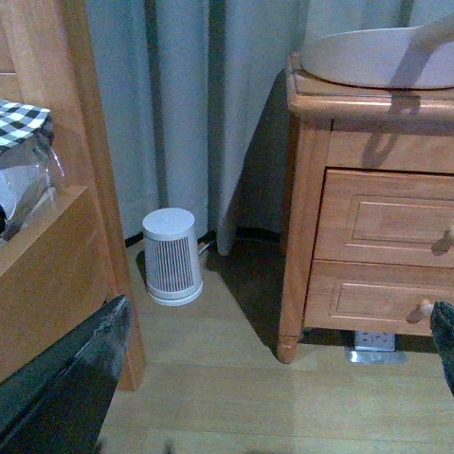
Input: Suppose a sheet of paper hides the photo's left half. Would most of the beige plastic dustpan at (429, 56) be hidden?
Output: no
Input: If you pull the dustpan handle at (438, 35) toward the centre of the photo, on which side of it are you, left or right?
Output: left
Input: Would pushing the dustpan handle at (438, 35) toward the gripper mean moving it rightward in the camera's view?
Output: no
